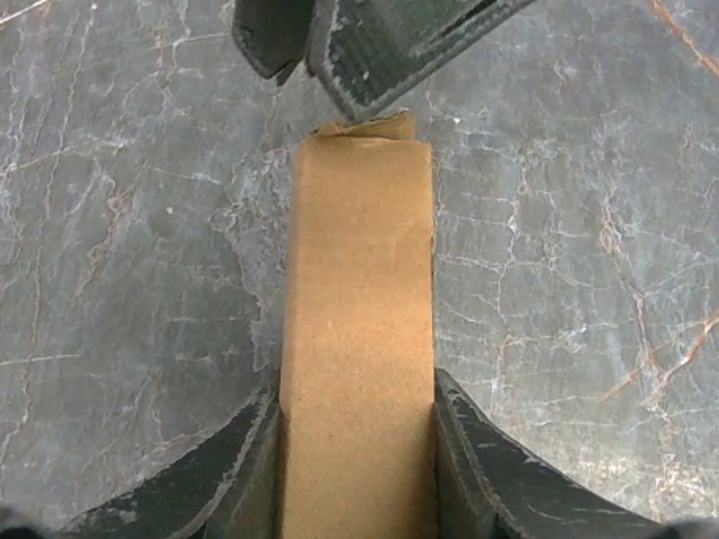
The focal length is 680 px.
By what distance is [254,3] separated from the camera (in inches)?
5.73

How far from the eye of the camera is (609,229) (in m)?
0.284

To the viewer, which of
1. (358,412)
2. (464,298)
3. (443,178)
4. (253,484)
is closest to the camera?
(253,484)

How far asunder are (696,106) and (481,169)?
4.27 inches

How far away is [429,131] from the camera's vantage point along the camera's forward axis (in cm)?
30.0

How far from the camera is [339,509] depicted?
10.8 cm

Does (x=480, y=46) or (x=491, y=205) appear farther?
(x=480, y=46)

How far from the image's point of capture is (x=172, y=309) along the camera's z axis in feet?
0.858

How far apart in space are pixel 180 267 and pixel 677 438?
0.200 metres

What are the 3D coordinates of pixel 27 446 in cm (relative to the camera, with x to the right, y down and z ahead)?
(-11.7, 6.3, 23.8)

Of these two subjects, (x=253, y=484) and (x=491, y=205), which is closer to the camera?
(x=253, y=484)

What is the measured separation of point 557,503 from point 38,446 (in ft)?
0.703

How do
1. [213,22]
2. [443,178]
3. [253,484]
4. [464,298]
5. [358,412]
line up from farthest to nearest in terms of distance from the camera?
1. [213,22]
2. [443,178]
3. [464,298]
4. [358,412]
5. [253,484]

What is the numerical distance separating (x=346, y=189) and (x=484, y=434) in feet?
0.181

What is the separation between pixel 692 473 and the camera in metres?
0.245

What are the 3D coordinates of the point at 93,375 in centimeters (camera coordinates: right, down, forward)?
(-9.8, 3.9, 25.0)

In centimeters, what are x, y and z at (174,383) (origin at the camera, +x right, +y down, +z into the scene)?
(-6.8, 4.2, 25.0)

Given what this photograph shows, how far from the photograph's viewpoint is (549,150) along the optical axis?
0.980ft

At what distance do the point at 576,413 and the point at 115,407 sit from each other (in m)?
0.170

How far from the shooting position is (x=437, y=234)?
0.280 meters

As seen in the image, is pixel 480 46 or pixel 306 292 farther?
pixel 480 46

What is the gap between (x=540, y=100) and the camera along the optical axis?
12.18 inches

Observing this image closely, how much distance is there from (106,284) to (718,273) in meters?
0.246
